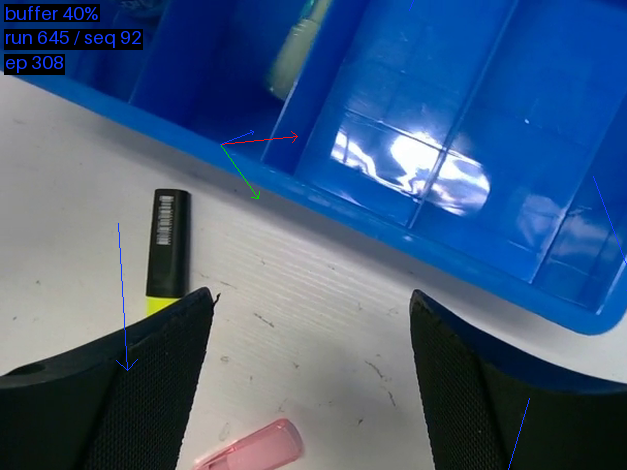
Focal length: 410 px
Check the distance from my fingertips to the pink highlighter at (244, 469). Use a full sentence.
Right now, the pink highlighter at (244, 469) is 0.187 metres from the gripper tips.
